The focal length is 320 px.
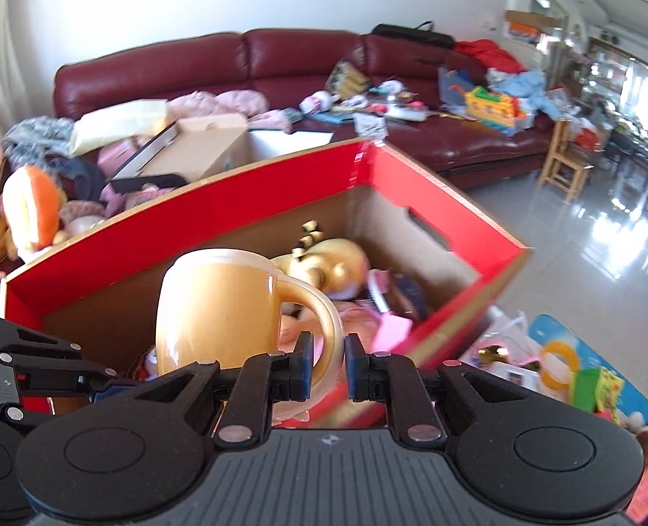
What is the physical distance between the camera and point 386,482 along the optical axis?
0.144 ft

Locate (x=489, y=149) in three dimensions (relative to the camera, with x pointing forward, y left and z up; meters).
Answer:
(1.574, -0.936, 0.649)

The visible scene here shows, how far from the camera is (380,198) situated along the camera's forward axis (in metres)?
0.454

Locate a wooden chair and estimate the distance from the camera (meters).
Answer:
[566, 165], 1.998 meters

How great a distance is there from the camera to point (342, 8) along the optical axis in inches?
57.41

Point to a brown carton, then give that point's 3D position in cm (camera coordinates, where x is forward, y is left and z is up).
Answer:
(201,143), at (72.2, 30.5, 29.8)

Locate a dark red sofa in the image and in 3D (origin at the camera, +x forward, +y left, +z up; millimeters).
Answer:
(279, 62), at (1359, 224, 987)

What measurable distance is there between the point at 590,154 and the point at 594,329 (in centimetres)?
180.0

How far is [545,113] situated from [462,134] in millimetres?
1200

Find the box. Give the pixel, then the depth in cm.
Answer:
(408, 165), 38.3 cm

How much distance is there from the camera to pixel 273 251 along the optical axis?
0.434 meters

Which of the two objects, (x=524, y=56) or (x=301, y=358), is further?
(x=524, y=56)

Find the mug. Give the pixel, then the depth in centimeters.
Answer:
(219,307), 13.6 centimeters

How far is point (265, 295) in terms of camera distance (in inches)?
5.81

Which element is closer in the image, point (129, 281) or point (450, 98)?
point (129, 281)

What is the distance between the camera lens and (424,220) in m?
0.408

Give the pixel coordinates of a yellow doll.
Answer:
[335,263]

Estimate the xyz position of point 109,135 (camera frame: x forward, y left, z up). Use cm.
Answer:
(73.1, 62.5, 37.1)

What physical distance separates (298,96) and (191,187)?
130.9 centimetres

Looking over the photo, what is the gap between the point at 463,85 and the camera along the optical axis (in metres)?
1.809

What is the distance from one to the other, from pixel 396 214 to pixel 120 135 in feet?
2.700

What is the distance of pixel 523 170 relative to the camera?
1.946m

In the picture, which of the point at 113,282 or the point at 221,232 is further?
the point at 221,232
